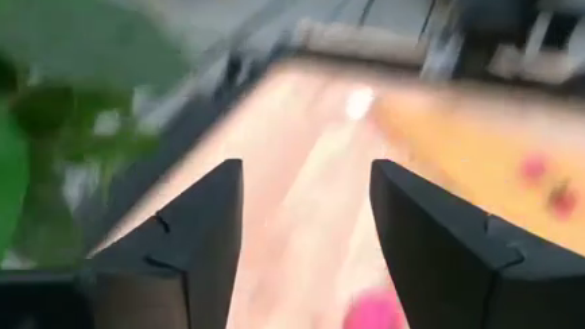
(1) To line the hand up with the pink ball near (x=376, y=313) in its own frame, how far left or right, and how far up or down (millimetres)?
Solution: right 84mm, down 252mm
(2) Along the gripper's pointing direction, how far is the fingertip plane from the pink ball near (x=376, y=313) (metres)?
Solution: 0.206m
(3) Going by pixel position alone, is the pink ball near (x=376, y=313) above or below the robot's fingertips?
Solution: below
